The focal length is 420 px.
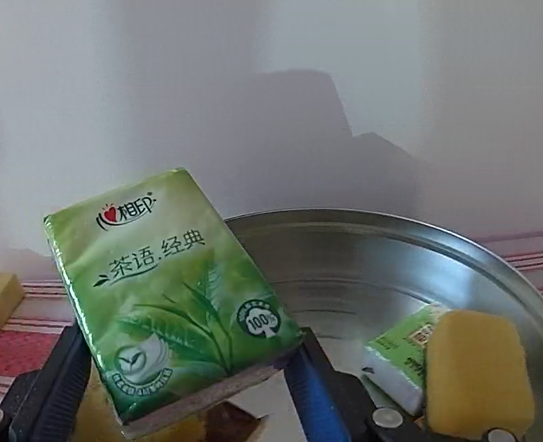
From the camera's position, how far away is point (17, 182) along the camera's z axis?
32.3 centimetres

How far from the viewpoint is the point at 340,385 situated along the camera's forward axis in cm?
9.2

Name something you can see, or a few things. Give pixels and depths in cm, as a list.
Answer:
- green tissue pack [173, 310]: 10.4 cm

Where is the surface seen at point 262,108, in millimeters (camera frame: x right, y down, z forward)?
(-5, -87, 316)

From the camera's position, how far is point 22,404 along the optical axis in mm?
71

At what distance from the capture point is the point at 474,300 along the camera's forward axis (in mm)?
246

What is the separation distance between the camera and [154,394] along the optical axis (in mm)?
91

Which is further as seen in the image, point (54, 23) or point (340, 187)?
point (340, 187)

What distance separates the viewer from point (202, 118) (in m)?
0.32

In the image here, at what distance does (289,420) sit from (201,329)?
14.7cm

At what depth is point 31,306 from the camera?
0.31 metres

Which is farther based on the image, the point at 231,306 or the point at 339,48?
the point at 339,48

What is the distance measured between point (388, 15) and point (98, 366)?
31.2 centimetres

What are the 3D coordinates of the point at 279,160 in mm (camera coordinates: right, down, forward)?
(7, -49, 336)

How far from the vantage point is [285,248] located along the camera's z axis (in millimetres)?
303

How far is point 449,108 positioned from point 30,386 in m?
0.35

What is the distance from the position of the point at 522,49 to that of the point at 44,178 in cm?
44.9

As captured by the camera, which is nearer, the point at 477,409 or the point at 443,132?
the point at 477,409
